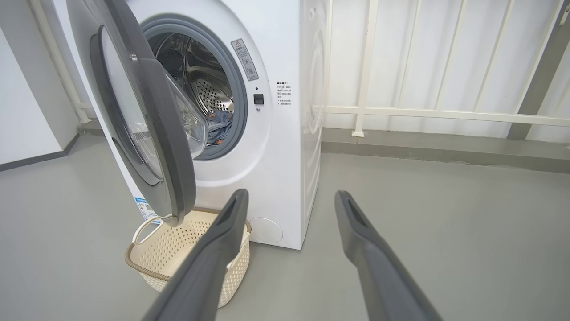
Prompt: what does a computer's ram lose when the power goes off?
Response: the data stored in it

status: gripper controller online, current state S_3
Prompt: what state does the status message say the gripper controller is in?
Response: S_3

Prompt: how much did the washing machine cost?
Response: i can't tell its price from the photo.

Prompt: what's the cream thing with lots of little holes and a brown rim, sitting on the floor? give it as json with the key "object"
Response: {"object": "laundry basket"}

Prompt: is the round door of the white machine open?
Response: yes, it's swung wide open.

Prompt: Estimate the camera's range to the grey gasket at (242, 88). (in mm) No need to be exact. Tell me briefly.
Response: 457 mm from the camera.

